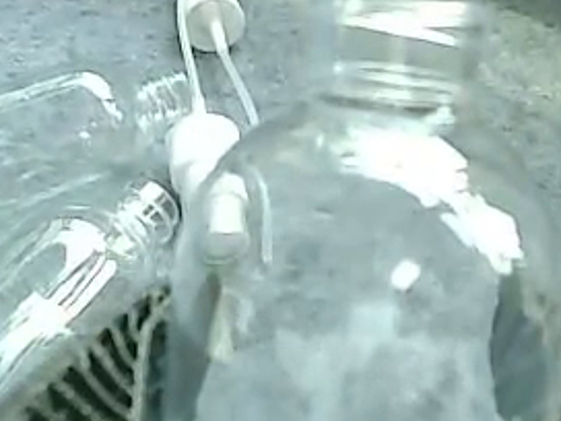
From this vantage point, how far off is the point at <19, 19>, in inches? 13.9 in
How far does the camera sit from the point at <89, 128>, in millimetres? 310 mm
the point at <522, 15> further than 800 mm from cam Nope
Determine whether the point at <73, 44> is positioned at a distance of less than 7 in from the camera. Nope
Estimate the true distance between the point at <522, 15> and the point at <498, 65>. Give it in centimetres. 3.7 cm
